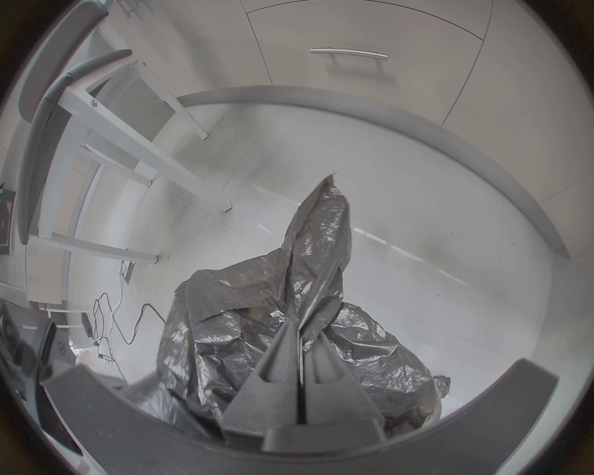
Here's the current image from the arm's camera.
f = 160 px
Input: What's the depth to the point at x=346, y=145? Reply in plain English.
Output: Roughly 15.3 inches.
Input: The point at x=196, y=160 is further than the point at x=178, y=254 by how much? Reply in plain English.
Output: Around 3.1 inches deeper.
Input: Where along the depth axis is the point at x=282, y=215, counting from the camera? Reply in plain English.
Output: Estimated at 14.9 inches.
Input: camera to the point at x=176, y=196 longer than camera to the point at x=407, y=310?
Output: Yes
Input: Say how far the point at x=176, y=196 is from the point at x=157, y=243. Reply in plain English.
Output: I get 7.1 inches.
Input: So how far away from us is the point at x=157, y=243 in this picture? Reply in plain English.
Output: Somewhere near 17.7 inches.
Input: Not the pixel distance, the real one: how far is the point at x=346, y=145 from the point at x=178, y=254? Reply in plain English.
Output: Roughly 22.7 inches.
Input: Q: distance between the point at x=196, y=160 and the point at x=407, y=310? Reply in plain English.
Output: Roughly 30.4 inches in a straight line.
